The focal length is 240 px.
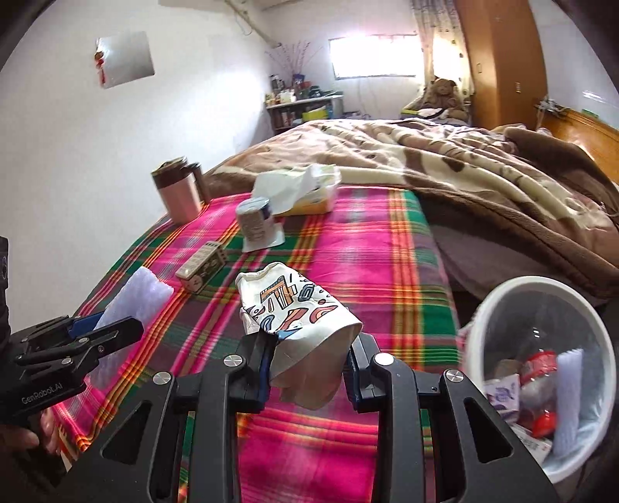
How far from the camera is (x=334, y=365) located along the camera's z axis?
0.086 m

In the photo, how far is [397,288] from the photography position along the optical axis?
23.3 centimetres

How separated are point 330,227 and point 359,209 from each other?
0.067 meters

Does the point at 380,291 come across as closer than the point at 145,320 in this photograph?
No

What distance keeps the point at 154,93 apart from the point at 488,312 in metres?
1.750

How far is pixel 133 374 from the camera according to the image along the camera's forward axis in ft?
0.631

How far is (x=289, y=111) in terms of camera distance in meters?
2.206

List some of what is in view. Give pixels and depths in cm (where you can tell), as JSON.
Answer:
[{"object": "white trash bin", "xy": [542, 371]}, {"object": "crumpled patterned paper cup", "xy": [294, 309], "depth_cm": 9.2}]

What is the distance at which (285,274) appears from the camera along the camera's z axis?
112mm

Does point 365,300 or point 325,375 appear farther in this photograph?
point 365,300

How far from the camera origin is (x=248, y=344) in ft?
0.284

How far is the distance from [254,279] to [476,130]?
1616 mm

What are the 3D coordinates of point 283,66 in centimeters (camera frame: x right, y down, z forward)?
(-22.5, -218.6, 209.5)

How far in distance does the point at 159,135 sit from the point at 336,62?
2021mm

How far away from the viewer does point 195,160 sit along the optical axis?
1.479m

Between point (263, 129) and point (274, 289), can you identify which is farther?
point (263, 129)

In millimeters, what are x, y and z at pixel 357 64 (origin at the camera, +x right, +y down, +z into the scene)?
(581, -2069, 1896)

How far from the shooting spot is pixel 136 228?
1141 millimetres
